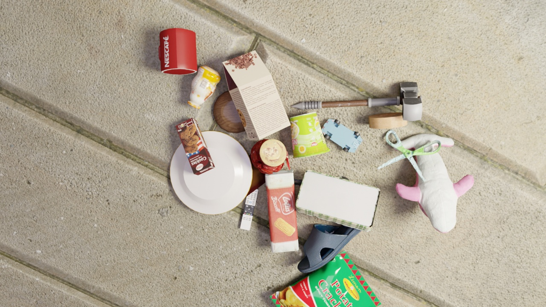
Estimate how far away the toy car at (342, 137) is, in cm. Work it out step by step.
Opposite edges: (324, 123), (358, 146)
Real span ≈ 11.0 cm
Apparent span = √((358 - 324)² + (146 - 123)²) = 41 px
Focal length ≈ 390 px
Depth = focal length × real span / apparent span = 390 × 11.0 / 41 = 104.6 cm
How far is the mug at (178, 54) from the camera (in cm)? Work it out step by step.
Opposite edges: (178, 27), (178, 74)
Real span ≈ 11.8 cm
Apparent span = 74 - 27 = 47 px
Depth = focal length × real span / apparent span = 390 × 11.8 / 47 = 97.9 cm
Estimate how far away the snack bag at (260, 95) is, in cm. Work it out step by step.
Opposite edges: (239, 56), (270, 135)
Real span ≈ 21.4 cm
Apparent span = √((270 - 239)² + (135 - 56)²) = 85 px
Depth = focal length × real span / apparent span = 390 × 21.4 / 85 = 98.2 cm
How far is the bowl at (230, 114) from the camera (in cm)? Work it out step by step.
Opposite edges: (221, 93), (238, 132)
Real span ≈ 11.3 cm
Apparent span = √((238 - 221)² + (132 - 93)²) = 43 px
Depth = focal length × real span / apparent span = 390 × 11.3 / 43 = 102.5 cm
